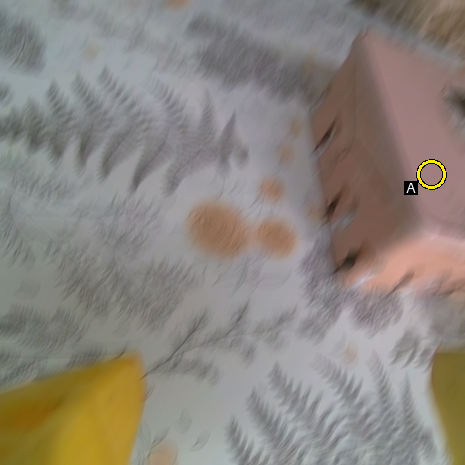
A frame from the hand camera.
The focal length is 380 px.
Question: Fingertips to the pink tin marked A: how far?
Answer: around 174 mm

